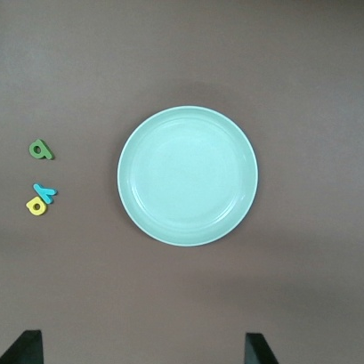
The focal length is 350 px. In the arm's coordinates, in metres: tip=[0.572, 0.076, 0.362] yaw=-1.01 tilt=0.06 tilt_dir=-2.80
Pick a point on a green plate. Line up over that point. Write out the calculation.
Green plate: pixel (187, 175)
Going straight down, the gripper lands at: (162, 211)
Offset right in the image ≈ 0.036 m
Offset up in the image ≈ 0.054 m
Image right, in the arm's axes = (cos(yaw), sin(yaw)) = (cos(-1.01), sin(-1.01)) = (0.532, -0.847)
Image up, in the arm's axes = (-sin(yaw), cos(yaw)) = (0.847, 0.532)
Move = offset right * image right + offset up * image up = 0.036 * (0.532, -0.847) + 0.054 * (0.847, 0.532) = (0.065, -0.002) m
Goal = tip + move = (0.572, 0.076) + (0.065, -0.002) = (0.637, 0.074) m
Distance to move = sqrt(0.065^2 + (-0.002)^2) = 0.065 m
Lined up to begin with (within 0.02 m)? 0.065 >= 0.02, so no
